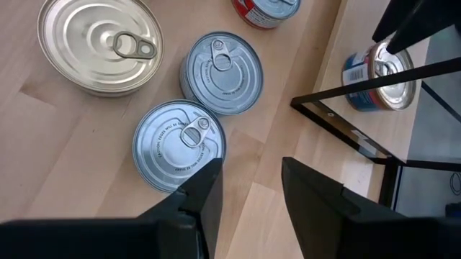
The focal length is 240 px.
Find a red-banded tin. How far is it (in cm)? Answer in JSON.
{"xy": [372, 64], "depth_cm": 25.9}
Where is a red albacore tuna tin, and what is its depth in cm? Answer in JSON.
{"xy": [264, 14], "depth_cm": 27.1}
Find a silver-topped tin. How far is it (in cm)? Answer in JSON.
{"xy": [82, 24], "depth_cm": 17.6}
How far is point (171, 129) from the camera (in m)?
0.210
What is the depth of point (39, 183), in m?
0.191
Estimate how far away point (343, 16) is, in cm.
30.6
